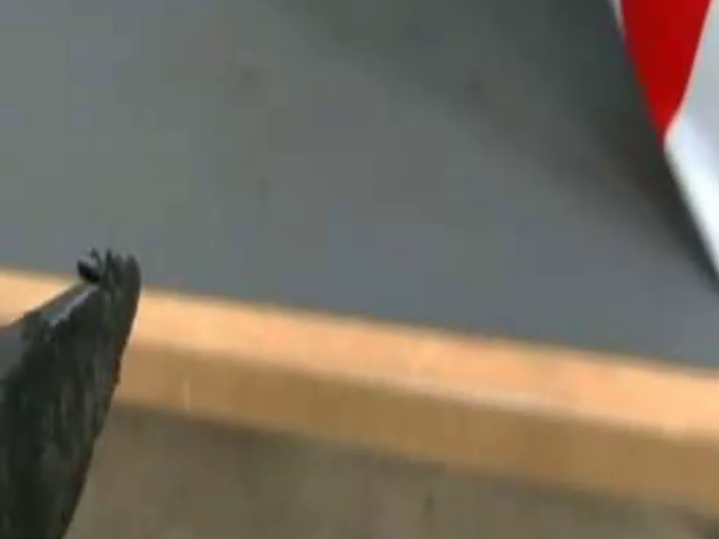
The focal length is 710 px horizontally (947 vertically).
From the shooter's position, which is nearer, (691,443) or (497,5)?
(691,443)

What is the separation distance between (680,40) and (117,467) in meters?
1.189

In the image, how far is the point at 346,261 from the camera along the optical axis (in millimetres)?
262

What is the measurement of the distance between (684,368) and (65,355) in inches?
7.62

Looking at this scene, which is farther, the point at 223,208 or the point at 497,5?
the point at 497,5

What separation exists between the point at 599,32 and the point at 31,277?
28.5 centimetres

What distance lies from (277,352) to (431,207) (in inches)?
3.14

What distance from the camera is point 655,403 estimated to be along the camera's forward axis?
221 mm

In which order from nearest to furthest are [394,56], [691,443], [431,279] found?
[691,443] < [431,279] < [394,56]

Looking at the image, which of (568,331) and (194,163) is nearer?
(568,331)

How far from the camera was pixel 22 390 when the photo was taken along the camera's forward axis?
0.093 metres

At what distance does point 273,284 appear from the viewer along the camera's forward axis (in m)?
0.256

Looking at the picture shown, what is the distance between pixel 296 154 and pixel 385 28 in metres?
0.104

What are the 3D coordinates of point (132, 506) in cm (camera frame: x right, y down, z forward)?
(-38.2, 29.9, 120.2)

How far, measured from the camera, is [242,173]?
0.299 metres

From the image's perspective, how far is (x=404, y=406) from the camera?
23.5 cm

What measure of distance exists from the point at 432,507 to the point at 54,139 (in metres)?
0.945

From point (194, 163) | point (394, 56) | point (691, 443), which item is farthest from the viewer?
point (394, 56)

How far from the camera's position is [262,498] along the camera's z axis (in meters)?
1.196

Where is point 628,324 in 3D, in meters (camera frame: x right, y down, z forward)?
(0.091, 0.014, 0.237)

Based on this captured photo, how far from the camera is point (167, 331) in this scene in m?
0.249

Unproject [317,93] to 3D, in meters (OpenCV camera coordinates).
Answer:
(-0.020, -0.063, 0.340)

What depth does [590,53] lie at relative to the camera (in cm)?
35.4
